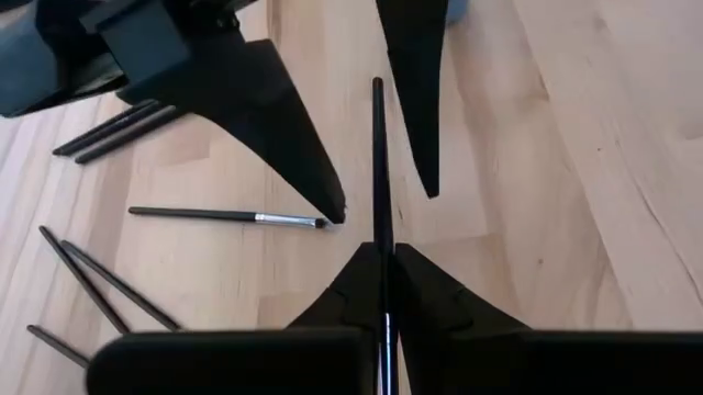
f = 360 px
Guess how far the point at (232, 114) is from the lens.
A. 0.025 metres
B. 0.109 metres
C. 0.041 metres
D. 0.067 metres
B

What's the distance to the point at (124, 136) from the camera position?
A. 0.593 metres
B. 0.410 metres
C. 0.858 metres
D. 0.283 metres
D

Compare the point at (350, 140) with the point at (367, 250): which one is closer to the camera?
A. the point at (350, 140)
B. the point at (367, 250)
B

Depth of the point at (55, 142) from the viewer?
A. 0.182 metres
B. 0.878 metres
C. 0.519 metres
D. 0.307 metres
D

